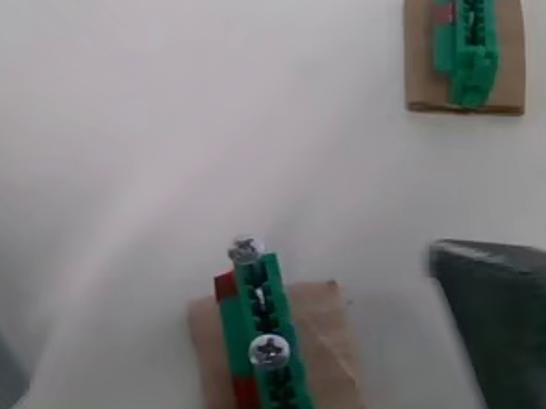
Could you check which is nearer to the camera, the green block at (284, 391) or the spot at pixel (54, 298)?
The green block at (284, 391).
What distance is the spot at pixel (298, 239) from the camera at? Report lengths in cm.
Approx. 15.9 cm.
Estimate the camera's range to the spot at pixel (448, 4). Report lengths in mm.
Approx. 185 mm.
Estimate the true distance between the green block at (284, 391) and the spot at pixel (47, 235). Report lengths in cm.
Approx. 6.9 cm.
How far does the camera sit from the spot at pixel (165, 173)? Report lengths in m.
Approx. 0.171 m.
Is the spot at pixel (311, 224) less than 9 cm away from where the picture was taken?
No.
